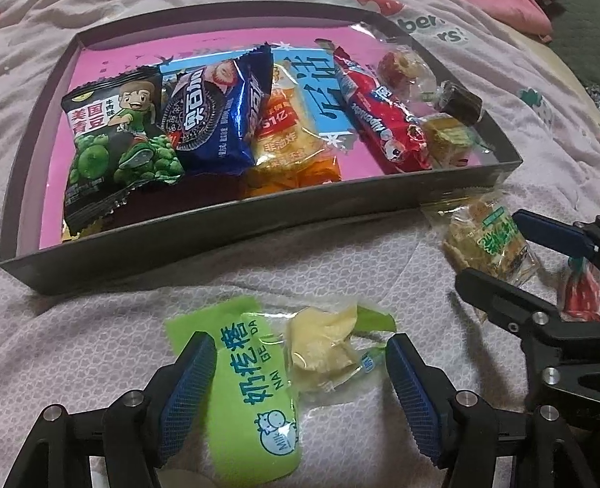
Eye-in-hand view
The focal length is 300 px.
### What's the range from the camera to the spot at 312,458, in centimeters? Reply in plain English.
The spot at 312,458 lies at roughly 10 cm from the camera.

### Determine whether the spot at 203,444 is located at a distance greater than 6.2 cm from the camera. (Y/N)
Y

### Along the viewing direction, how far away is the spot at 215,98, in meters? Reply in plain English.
Relative to the camera, the spot at 215,98 sits at a depth of 0.11 m.

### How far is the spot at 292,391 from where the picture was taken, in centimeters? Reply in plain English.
From the viewpoint of this photo, the spot at 292,391 is 11 cm away.

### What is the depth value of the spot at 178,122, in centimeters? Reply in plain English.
In this image, the depth of the spot at 178,122 is roughly 12 cm.

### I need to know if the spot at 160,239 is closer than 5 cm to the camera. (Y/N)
N

